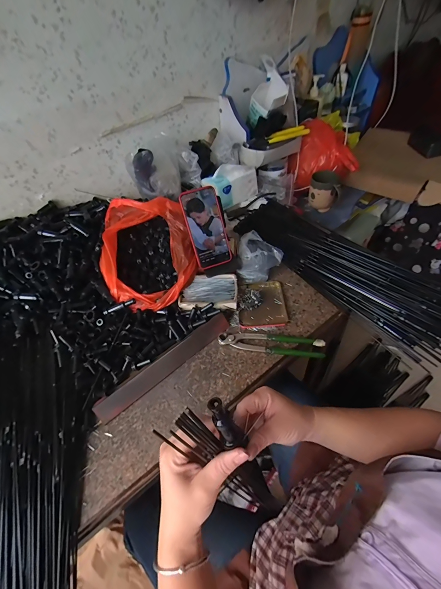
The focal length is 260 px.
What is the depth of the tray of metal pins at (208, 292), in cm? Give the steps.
Opposite edges: (179, 297), (237, 296)
Physical size across the view ≈ 12.8 cm
Size in pixels = √((237 - 179)² + (297 - 296)²) = 58 px
Depth = focal length · physical size / size in pixels = 260 · 12.8 / 58 = 57.4 cm
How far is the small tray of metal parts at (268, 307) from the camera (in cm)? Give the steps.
Opposite edges: (238, 313), (287, 313)
Physical size across the view ≈ 10.8 cm
Size in pixels = 287 - 238 = 49 px
Depth = focal length · physical size / size in pixels = 260 · 10.8 / 49 = 57.3 cm
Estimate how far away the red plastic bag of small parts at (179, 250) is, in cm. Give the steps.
Opposite edges: (154, 198), (154, 311)
Physical size across the view ≈ 24.8 cm
Size in pixels = 311 - 198 = 113 px
Depth = focal length · physical size / size in pixels = 260 · 24.8 / 113 = 57.1 cm
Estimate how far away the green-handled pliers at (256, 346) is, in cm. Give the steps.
Opposite edges: (217, 340), (323, 353)
Physical size across the view ≈ 20.4 cm
Size in pixels = √((323 - 217)² + (353 - 340)²) = 107 px
Depth = focal length · physical size / size in pixels = 260 · 20.4 / 107 = 49.6 cm
